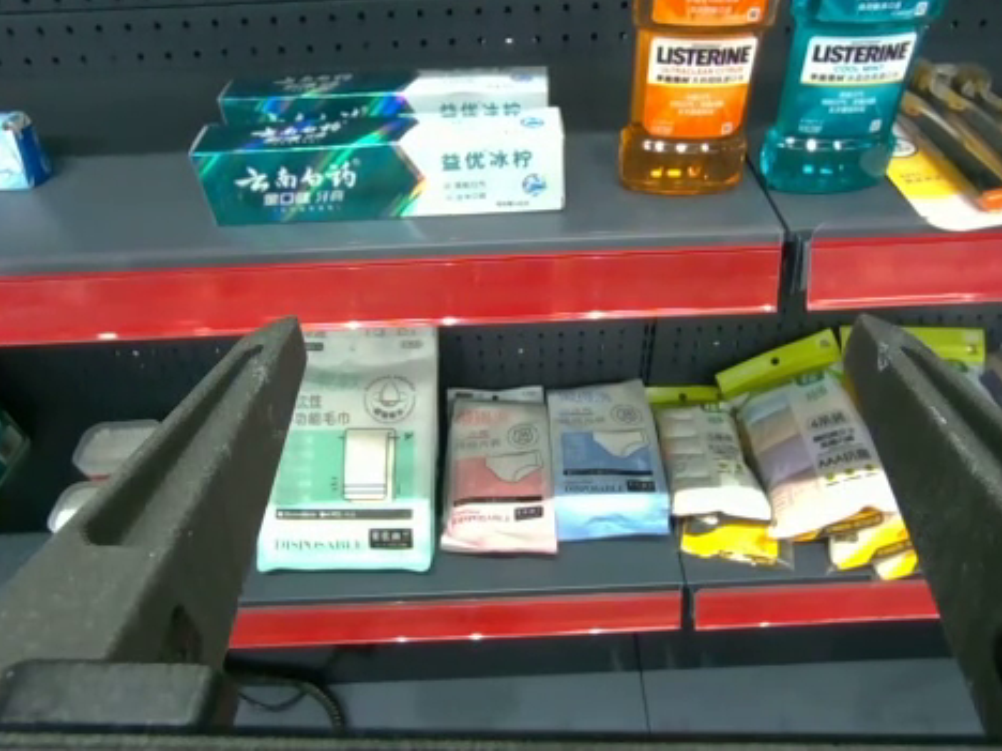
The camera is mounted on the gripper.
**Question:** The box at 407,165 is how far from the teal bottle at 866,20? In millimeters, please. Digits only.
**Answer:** 247

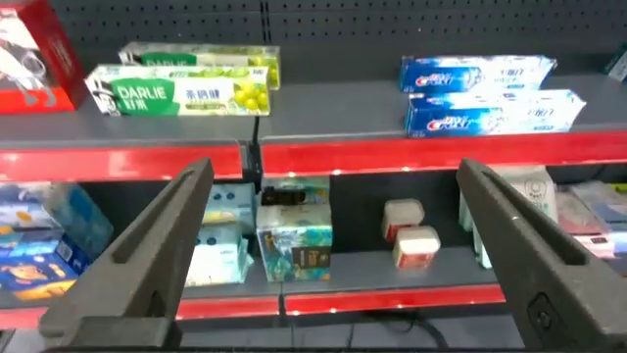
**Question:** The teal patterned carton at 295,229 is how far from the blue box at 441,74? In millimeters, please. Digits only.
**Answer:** 330

